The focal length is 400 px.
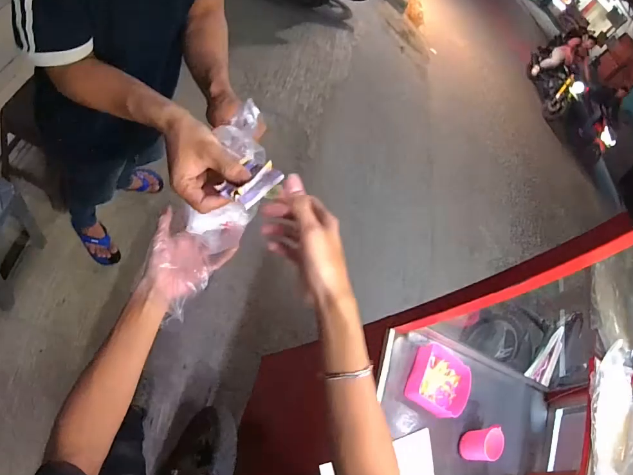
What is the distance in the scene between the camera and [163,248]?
51.5 centimetres

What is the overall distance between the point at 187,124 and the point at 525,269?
505mm

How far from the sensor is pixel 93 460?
33.4 centimetres

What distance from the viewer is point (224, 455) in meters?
0.949

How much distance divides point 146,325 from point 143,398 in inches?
37.92

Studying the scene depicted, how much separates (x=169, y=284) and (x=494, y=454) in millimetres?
723

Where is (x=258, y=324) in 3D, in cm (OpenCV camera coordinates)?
(-24.6, 37.6, 167.2)

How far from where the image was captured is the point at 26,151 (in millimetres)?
1268

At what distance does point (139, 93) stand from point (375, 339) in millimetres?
598

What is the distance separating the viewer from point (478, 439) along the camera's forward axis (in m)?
0.693

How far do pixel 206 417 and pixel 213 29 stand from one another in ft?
3.884

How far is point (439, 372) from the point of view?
0.791 m

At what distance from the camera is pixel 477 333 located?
208.8 centimetres

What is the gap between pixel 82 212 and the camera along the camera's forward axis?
52.95 inches

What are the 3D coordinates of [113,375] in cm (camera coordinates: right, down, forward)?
(-23.7, 16.6, 40.6)

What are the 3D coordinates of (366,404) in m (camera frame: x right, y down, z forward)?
(0.057, 0.175, 0.393)

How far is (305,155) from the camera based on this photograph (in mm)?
2269

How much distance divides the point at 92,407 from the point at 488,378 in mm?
849
